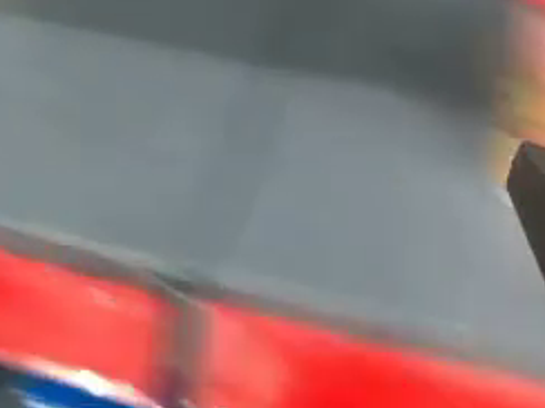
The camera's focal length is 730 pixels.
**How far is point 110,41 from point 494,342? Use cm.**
21.0cm.

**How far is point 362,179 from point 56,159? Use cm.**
11.8cm.

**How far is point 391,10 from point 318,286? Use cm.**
17.8cm.

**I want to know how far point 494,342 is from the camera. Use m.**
0.240m.

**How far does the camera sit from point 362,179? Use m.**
0.281m.

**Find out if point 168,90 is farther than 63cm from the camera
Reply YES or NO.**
NO.

